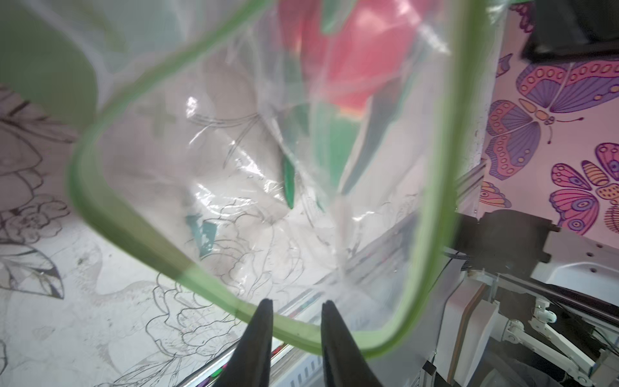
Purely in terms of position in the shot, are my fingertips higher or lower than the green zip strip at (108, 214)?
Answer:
lower
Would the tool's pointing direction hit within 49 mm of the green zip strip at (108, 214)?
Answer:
no
